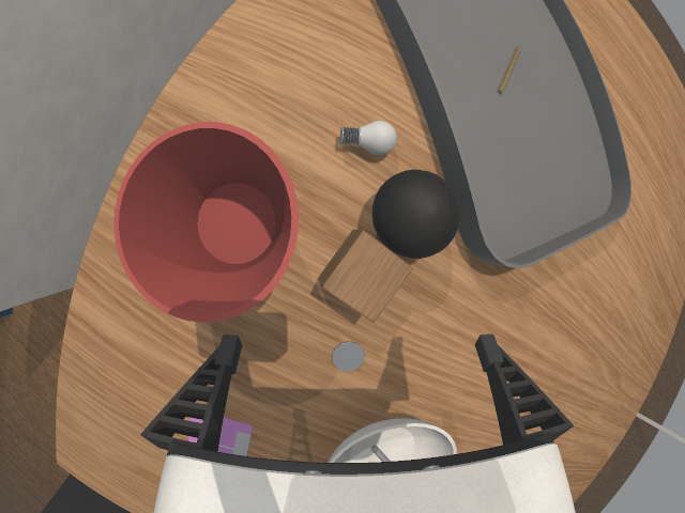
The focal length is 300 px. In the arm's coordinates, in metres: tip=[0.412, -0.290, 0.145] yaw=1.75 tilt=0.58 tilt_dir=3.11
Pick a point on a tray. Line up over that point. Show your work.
Tray: at (519, 133)
Spot straight below the gripper: (337, 298)
Gap right in the image ~ 0.160 m
Gap up in the image ~ 0.140 m
Image right, in the arm's axes = (cos(yaw), sin(yaw)) = (cos(1.75), sin(1.75)) = (-0.178, 0.984)
Image up, in the arm's axes = (-sin(yaw), cos(yaw)) = (-0.984, -0.178)
Move = gap right * image right + gap up * image up = 0.160 * (-0.178, 0.984) + 0.140 * (-0.984, -0.178) = (-0.166, 0.133) m
Goal = tip + move = (0.412, -0.290) + (-0.166, 0.133) = (0.246, -0.157) m
Length of the move = sqrt((-0.166)**2 + 0.133**2) = 0.213 m
Lined up before moving (within 0.02 m)? 0.213 >= 0.02, so no
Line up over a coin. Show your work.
Coin: at (348, 356)
Spot straight below the gripper: (337, 298)
Gap right in the image ~ 0.008 m
Gap up in the image ~ -0.045 m
Image right, in the arm's axes = (cos(yaw), sin(yaw)) = (cos(1.75), sin(1.75)) = (-0.178, 0.984)
Image up, in the arm's axes = (-sin(yaw), cos(yaw)) = (-0.984, -0.178)
Move = gap right * image right + gap up * image up = 0.008 * (-0.178, 0.984) + (-0.045) * (-0.984, -0.178) = (0.043, 0.016) m
Goal = tip + move = (0.412, -0.290) + (0.043, 0.016) = (0.455, -0.274) m
Length of the move = sqrt(0.043**2 + 0.016**2) = 0.046 m
Lined up before moving (within 0.02 m)? 0.046 >= 0.02, so no
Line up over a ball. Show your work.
Ball: at (415, 214)
Spot straight below the gripper: (337, 298)
Gap right in the image ~ 0.036 m
Gap up in the image ~ 0.058 m
Image right, in the arm's axes = (cos(yaw), sin(yaw)) = (cos(1.75), sin(1.75)) = (-0.178, 0.984)
Image up, in the arm's axes = (-sin(yaw), cos(yaw)) = (-0.984, -0.178)
Move = gap right * image right + gap up * image up = 0.036 * (-0.178, 0.984) + 0.058 * (-0.984, -0.178) = (-0.063, 0.025) m
Goal = tip + move = (0.412, -0.290) + (-0.063, 0.025) = (0.349, -0.265) m
Length of the move = sqrt((-0.063)**2 + 0.025**2) = 0.068 m
Lined up before moving (within 0.02 m)? 0.068 >= 0.02, so no
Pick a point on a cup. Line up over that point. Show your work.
Cup: at (206, 221)
Spot straight below the gripper: (337, 298)
Gap right in the image ~ -0.092 m
Gap up in the image ~ 0.054 m
Image right, in the arm's axes = (cos(yaw), sin(yaw)) = (cos(1.75), sin(1.75)) = (-0.178, 0.984)
Image up, in the arm's axes = (-sin(yaw), cos(yaw)) = (-0.984, -0.178)
Move = gap right * image right + gap up * image up = -0.092 * (-0.178, 0.984) + 0.054 * (-0.984, -0.178) = (-0.037, -0.100) m
Goal = tip + move = (0.412, -0.290) + (-0.037, -0.100) = (0.375, -0.390) m
Length of the move = sqrt((-0.037)**2 + (-0.100)**2) = 0.107 m
Lined up before moving (within 0.02 m)? 0.107 >= 0.02, so no
